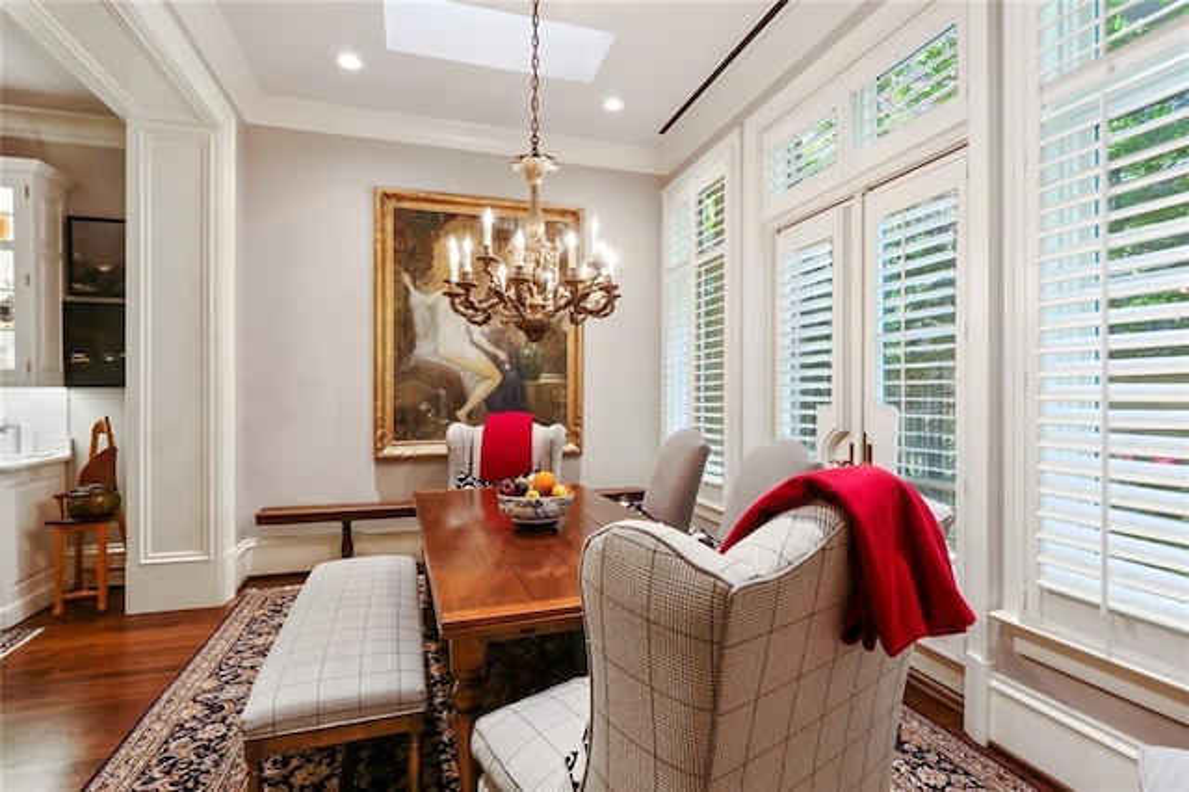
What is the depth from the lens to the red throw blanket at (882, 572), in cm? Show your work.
Opposite edges: (773, 486), (968, 630)
Physical size parallel to the image plane ≈ 37.5 cm
Size in the image = √((968 − 773)² + (630 − 486)²) = 242 px
Focal length ≈ 550 px
Depth = focal length × physical size ÷ size in the image = 550 × 37.5 ÷ 242 = 85.2 cm
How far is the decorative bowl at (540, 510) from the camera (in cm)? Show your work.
Opposite edges: (497, 500), (573, 500)
Physical size parallel to the image plane ≈ 28.6 cm
Size in the image = 573 − 497 = 76 px
Depth = focal length × physical size ÷ size in the image = 550 × 28.6 ÷ 76 = 207.0 cm
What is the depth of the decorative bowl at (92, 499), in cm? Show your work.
Opposite edges: (64, 503), (120, 499)
Physical size parallel to the image plane ≈ 31.7 cm
Size in the image = √((120 − 64)² + (503 − 499)²) = 56 px
Depth = focal length × physical size ÷ size in the image = 550 × 31.7 ÷ 56 = 311.3 cm
